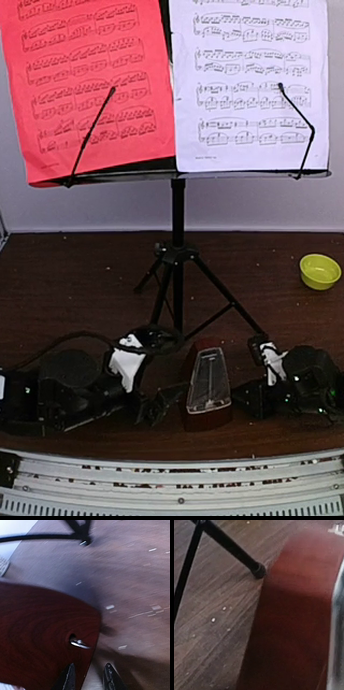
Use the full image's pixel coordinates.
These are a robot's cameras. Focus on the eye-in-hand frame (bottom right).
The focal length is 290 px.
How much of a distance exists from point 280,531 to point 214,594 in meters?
0.176

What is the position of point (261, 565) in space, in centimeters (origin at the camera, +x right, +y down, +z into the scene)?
(0.4, -5.2, 37.7)

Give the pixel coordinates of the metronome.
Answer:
[312,647]

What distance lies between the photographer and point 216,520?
0.512m

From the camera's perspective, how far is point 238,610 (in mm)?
351

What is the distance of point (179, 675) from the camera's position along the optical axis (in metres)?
0.291

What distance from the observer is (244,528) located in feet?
1.593

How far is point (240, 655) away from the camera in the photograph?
0.305 metres

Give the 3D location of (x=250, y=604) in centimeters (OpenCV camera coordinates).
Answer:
(-1.0, -0.1, 35.7)

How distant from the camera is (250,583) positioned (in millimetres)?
386

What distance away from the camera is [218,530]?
10.78 inches

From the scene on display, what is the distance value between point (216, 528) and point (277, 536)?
207 mm

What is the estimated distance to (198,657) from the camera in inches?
12.09
